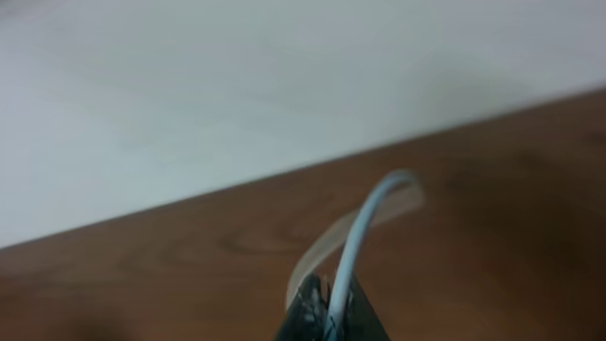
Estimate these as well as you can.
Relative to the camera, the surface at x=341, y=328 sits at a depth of 7.1 cm.
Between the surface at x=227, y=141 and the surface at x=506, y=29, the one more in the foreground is the surface at x=506, y=29.
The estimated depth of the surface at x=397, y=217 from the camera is 47.0 cm.
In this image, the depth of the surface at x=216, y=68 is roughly 44.9 cm.
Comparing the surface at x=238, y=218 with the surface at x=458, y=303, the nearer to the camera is the surface at x=458, y=303.
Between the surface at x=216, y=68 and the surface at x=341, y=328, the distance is 42.2 cm.
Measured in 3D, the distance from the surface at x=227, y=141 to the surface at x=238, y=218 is 12.1 cm.
